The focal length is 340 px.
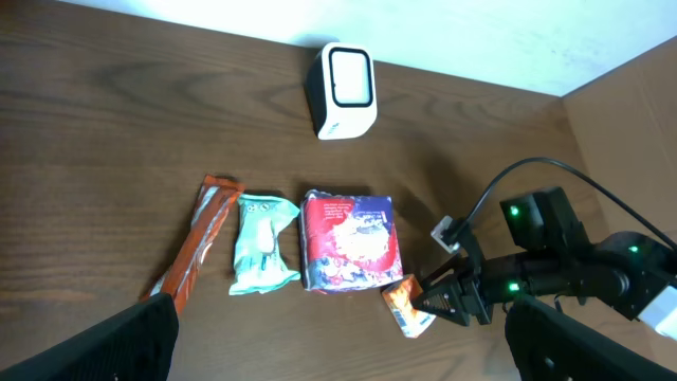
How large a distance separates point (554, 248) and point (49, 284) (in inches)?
20.77

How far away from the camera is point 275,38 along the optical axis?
54.2cm

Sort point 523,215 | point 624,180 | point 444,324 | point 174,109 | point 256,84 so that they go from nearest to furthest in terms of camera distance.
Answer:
point 523,215, point 174,109, point 256,84, point 444,324, point 624,180

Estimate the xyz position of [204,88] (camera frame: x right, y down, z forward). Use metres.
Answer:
(-0.186, -0.140, 0.466)

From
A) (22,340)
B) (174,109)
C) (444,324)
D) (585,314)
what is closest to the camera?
(22,340)

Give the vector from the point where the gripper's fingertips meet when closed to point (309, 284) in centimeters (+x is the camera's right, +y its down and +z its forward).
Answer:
(-3.8, 8.2, 33.2)

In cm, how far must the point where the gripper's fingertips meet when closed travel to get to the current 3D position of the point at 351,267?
33.9

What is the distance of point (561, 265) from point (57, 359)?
0.44 m

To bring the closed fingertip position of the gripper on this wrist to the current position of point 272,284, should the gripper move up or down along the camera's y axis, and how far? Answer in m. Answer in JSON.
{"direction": "down", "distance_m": 0.074}

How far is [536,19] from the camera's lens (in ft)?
2.00

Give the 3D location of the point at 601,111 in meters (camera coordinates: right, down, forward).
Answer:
(0.683, -0.209, 0.892)

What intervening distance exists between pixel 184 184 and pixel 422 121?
442mm

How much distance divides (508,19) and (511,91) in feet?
0.97

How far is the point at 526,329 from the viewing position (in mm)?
86

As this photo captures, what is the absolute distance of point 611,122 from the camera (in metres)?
0.87

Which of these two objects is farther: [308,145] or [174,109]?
[308,145]

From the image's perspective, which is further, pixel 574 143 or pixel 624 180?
pixel 574 143

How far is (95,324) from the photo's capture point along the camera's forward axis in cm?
33.9

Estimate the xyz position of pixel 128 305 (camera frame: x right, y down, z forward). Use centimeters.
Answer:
(-22.2, 11.9, 35.6)

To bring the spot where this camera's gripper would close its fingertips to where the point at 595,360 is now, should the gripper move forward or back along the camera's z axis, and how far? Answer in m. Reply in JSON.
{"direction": "back", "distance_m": 0.032}

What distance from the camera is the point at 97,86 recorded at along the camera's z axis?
0.40 meters

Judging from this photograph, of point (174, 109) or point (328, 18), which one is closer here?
point (174, 109)

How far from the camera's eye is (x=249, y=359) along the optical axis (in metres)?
0.40

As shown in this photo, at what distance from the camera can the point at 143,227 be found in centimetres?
38.3

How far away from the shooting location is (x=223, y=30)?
0.50m

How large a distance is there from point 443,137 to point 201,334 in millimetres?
536

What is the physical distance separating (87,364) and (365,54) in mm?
508
